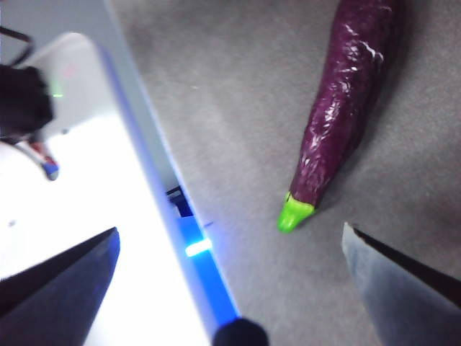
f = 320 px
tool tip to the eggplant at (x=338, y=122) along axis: 0.09 m
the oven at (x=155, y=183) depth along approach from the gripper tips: no oven in this image
